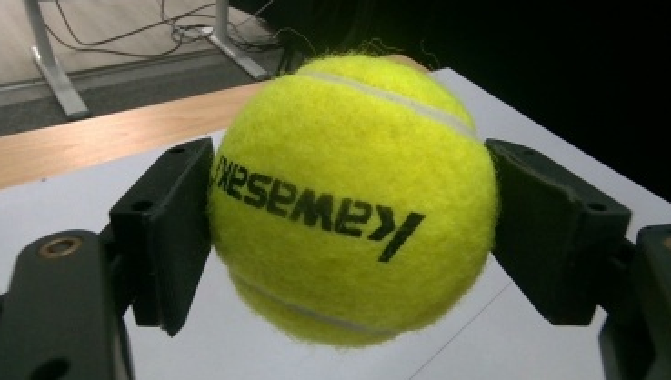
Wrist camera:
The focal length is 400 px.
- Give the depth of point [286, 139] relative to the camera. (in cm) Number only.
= 8.4
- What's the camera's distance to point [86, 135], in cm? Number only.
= 40.2
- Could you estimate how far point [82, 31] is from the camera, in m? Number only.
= 1.884
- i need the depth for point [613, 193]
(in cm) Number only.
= 50.1
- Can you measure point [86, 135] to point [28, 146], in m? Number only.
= 0.051
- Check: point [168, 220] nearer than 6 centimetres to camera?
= No.
